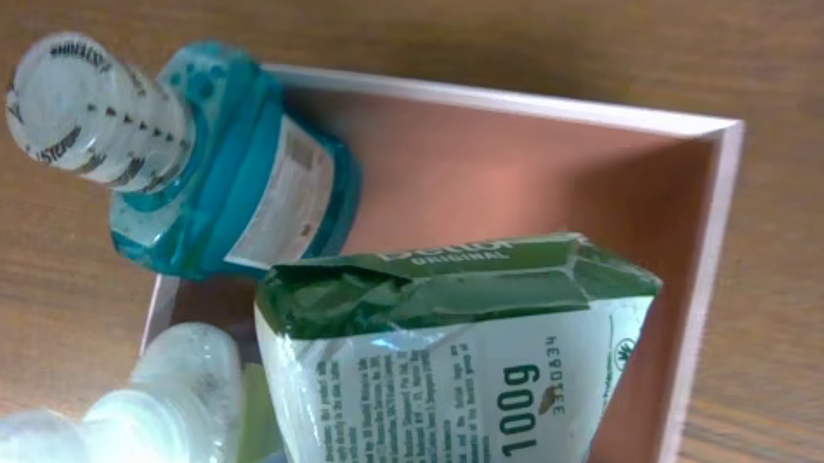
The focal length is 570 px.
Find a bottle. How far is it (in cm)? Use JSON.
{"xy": [231, 182], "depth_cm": 18.8}
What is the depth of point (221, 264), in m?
0.209
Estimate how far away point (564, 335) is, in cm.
6.8
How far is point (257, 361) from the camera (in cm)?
23.8
